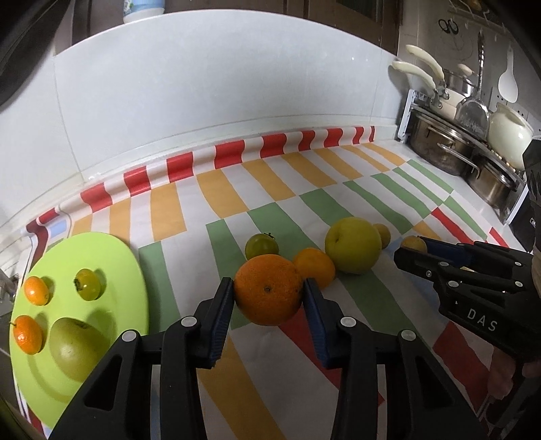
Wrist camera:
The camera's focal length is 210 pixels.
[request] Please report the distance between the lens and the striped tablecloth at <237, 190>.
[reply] It's 259 millimeters away.
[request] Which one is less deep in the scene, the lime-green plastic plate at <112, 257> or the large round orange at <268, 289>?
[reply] Closer: the large round orange
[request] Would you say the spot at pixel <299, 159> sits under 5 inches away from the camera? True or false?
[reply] false
